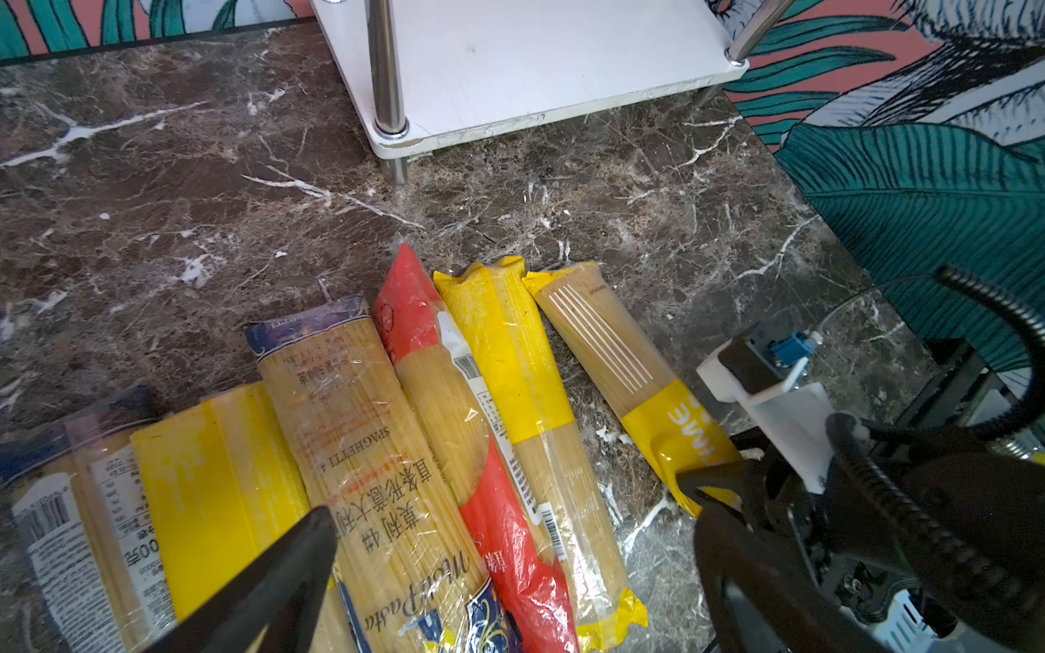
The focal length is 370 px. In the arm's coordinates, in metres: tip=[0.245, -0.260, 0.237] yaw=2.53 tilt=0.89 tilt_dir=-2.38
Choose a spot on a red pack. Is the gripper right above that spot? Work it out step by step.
Red pack: pixel (406, 305)
Going straight down, the gripper lands at: (449, 500)
Error right in the picture: about -0.041 m
Error up in the picture: about 0.124 m
Picture right, in the arm's axes = (cos(yaw), sin(yaw)) = (cos(2.53), sin(2.53)) = (-0.819, 0.574)
Picture up, in the arm's axes = (-sin(yaw), cos(yaw)) = (-0.574, -0.819)
Move = error right * picture right + error up * picture up = -0.041 * (-0.819, 0.574) + 0.124 * (-0.574, -0.819) = (-0.038, -0.125) m
Goal = tip + move = (0.245, -0.260) + (-0.038, -0.125) = (0.207, -0.385) m
Length of the move = sqrt((-0.038)^2 + (-0.125)^2) = 0.131 m
Lined up (within 0.02 m)? 0.131 >= 0.02, so no
